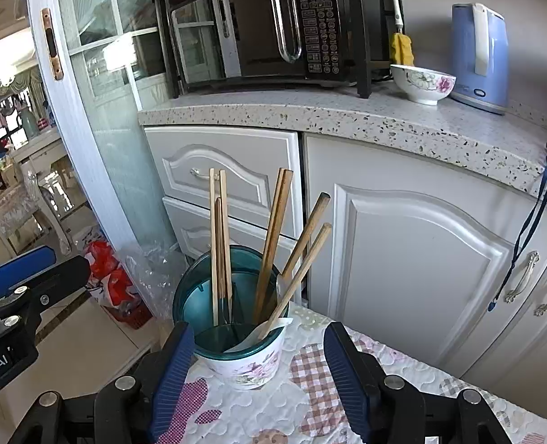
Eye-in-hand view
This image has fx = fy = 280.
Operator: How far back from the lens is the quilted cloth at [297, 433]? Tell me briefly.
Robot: Depth: 24.9 centimeters.
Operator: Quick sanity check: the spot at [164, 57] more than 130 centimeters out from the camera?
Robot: no
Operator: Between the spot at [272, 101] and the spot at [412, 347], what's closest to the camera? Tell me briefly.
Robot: The spot at [272, 101].
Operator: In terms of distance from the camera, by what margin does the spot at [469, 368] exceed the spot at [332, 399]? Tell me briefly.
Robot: Just about 15.7 centimeters.
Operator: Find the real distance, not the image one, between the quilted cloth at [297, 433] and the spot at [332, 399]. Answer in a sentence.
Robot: I'd say 6.1 centimeters.
